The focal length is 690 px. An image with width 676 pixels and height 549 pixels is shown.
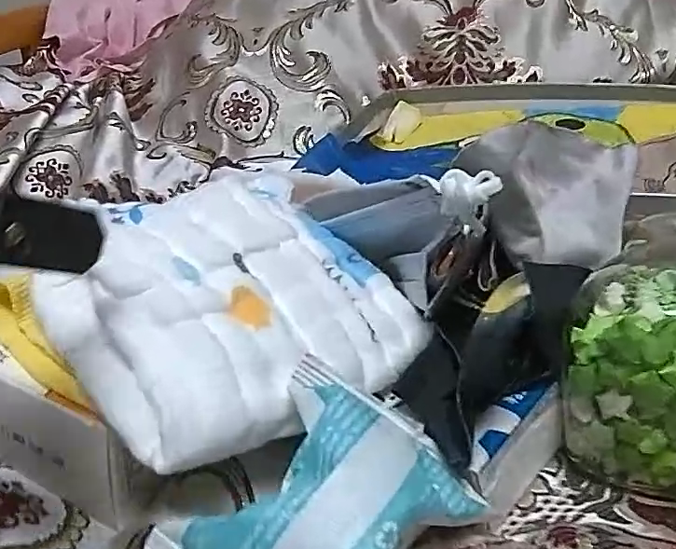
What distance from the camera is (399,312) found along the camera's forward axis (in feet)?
0.784

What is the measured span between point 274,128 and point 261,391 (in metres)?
0.406

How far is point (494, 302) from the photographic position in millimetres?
216

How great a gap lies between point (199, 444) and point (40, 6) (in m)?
0.896

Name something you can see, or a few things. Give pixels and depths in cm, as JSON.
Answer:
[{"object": "yellow cloth", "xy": [25, 316], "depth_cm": 22.0}, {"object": "grey drawstring bag", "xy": [547, 195], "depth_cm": 25.0}, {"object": "small white box", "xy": [44, 428], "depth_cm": 20.1}]

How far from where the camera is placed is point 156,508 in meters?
0.200

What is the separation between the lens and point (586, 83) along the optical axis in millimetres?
568

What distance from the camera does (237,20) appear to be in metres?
0.644

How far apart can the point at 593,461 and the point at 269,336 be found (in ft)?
0.379

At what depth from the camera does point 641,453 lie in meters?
0.203

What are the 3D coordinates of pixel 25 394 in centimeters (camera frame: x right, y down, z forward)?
(-9.9, 3.5, 20.1)

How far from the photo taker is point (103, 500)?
19.6cm

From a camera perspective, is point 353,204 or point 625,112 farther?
point 625,112

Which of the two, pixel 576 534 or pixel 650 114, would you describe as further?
pixel 650 114

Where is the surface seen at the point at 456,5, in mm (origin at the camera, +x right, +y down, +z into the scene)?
(107, -256, 610)

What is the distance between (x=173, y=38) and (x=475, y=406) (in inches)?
23.45

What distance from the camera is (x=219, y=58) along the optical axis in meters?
0.615

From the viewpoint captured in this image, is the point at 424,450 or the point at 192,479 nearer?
the point at 424,450
